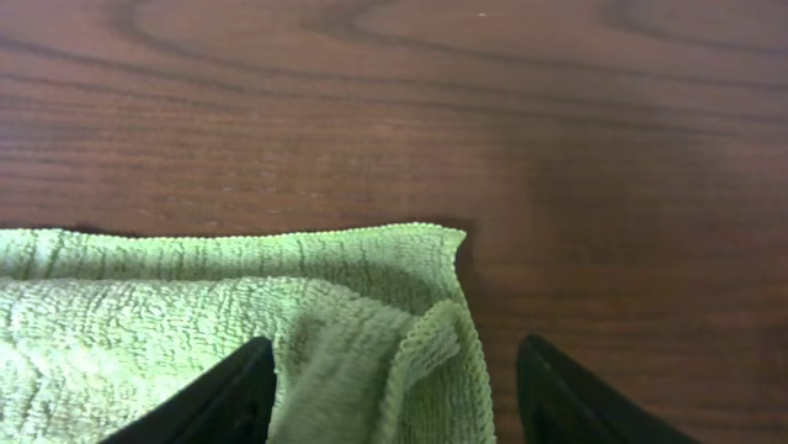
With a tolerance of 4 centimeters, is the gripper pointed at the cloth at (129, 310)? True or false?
false
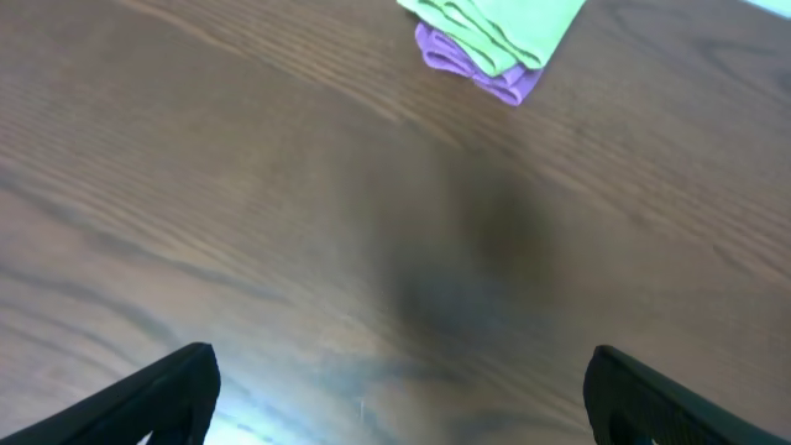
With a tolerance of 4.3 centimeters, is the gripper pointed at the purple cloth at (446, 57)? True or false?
false
